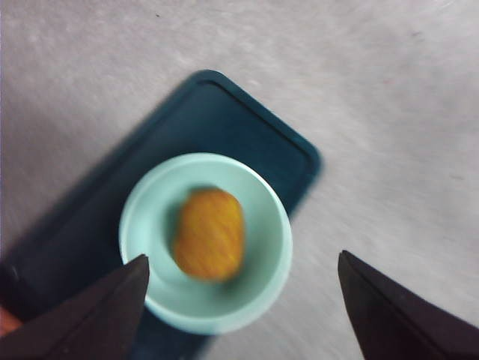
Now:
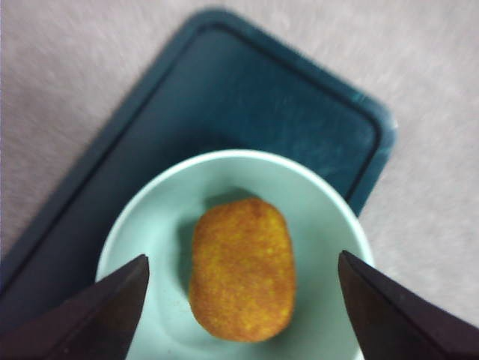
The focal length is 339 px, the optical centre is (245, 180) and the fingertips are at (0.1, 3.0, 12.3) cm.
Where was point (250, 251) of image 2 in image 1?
[217, 221]
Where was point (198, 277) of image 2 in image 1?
[183, 236]
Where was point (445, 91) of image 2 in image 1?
[359, 144]
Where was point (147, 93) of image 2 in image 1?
[159, 117]
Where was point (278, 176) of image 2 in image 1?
[237, 177]
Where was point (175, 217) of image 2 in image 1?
[168, 202]
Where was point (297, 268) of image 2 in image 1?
[246, 238]
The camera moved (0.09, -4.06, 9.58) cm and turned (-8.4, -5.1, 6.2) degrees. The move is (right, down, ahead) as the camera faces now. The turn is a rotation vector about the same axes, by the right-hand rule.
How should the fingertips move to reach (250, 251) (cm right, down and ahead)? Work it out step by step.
Match in image 1: (217, 221)
Lens distortion: small
Without the rotation = (217, 221) rotated by (8.4, 5.1, -6.2) degrees = (249, 172)
Parallax in y = 172 - 251 = -79 px
Pixels from centre = 172 - 180 = -8 px
Depth = (focal length * move down - pixels from centre * move ahead) / parallax = (339 * (-4.06) - (-8) * 9.58) / (-79) = (-1376.34 - (-76.64)) / (-79) = -1299.7 / (-79) = 16.5 cm
Right of the camera = (x - centre x) * depth / focal length = (250 - 245) * 16.5 / 339 = 0.2 cm
Down from the camera = (y - centre y) * depth / focal length = (251 - 180) * 16.5 / 339 = 3.5 cm
From the fingertips = (right, down, depth) - fingertips = (0.2, 3.5, 16.5) - (0.1, 3.0, 12.3) = (0.1, 0.5, 4.2) cm
Would the fingertips close on that exact spot? no
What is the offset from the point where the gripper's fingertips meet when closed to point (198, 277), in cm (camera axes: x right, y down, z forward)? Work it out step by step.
Match in image 1: (183, 236)
Lens distortion: small
Without the rotation = (183, 236) rotated by (8.4, 5.1, -6.2) degrees = (218, 190)
Parallax in y = 190 - 277 = -87 px
Pixels from centre = 190 - 180 = 10 px
Depth = (focal length * move down - pixels from centre * move ahead) / parallax = (339 * (-4.06) - 10 * 9.58) / (-87) = (-1376.34 - 95.8) / (-87) = -1472.14 / (-87) = 16.9 cm
Right of the camera = (x - centre x) * depth / focal length = (198 - 245) * 16.9 / 339 = -2.3 cm
Down from the camera = (y - centre y) * depth / focal length = (277 - 180) * 16.9 / 339 = 4.8 cm
From the fingertips = (right, down, depth) - fingertips = (-2.3, 4.8, 16.9) - (0.1, 3.0, 12.3) = (-2.4, 1.8, 4.6) cm
Would the fingertips close on that exact spot? no
